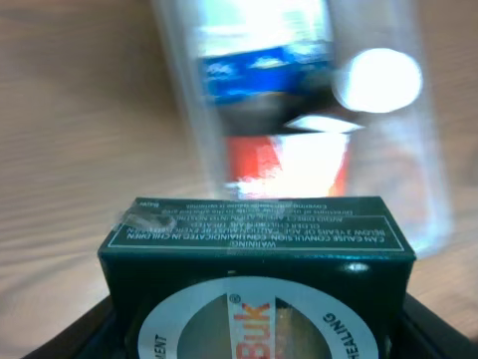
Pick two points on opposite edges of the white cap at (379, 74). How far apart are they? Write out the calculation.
Actual size ~ 3.6 cm
Edges: (379, 48), (379, 112)
Size in the image = 112 - 48 = 64 px
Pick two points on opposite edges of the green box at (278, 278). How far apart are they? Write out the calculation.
Actual size ~ 5.7 cm
Edges: (107, 278), (408, 278)
Size in the image = 408 - 107 = 301 px
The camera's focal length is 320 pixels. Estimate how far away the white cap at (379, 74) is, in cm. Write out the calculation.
Depth = focal length * actual size / size in the image = 320 * 3.6 / 64 = 18.0 cm
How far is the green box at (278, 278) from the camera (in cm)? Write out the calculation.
Depth = focal length * actual size / size in the image = 320 * 5.7 / 301 = 6.1 cm
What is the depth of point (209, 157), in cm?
26.5
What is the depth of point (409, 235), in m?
0.304
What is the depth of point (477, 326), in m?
0.322
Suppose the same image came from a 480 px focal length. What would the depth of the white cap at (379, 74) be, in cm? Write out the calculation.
Depth = focal length * actual size / size in the image = 480 * 3.6 / 64 = 27.0 cm
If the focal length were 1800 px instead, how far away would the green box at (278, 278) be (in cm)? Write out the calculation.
Depth = focal length * actual size / size in the image = 1800 * 5.7 / 301 = 34.1 cm
